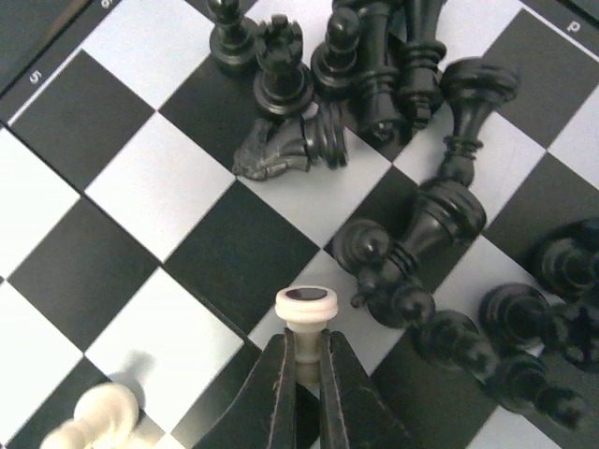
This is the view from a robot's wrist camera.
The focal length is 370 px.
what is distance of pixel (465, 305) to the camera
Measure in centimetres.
approx. 9.9 cm
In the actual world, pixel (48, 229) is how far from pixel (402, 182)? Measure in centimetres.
approx. 10.2 cm
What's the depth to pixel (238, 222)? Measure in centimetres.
approx. 10.3 cm
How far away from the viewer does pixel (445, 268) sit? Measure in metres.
approx. 0.100 m
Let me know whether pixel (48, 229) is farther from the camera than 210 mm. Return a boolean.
false
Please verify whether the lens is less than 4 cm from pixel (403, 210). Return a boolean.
false
